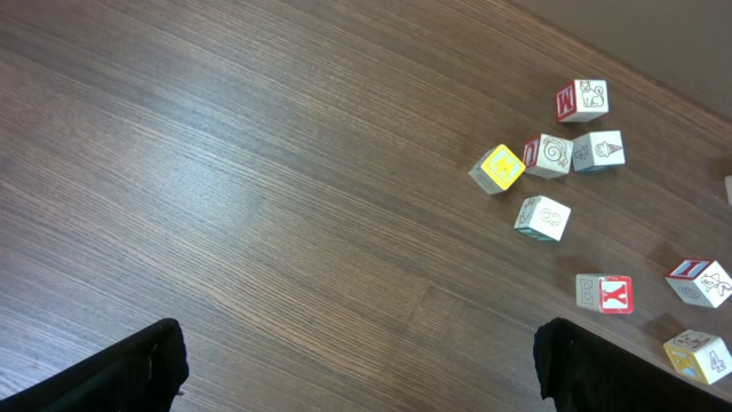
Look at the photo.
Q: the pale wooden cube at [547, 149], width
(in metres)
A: Around 0.039 m across.
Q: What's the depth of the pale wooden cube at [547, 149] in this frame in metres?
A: About 0.319 m.
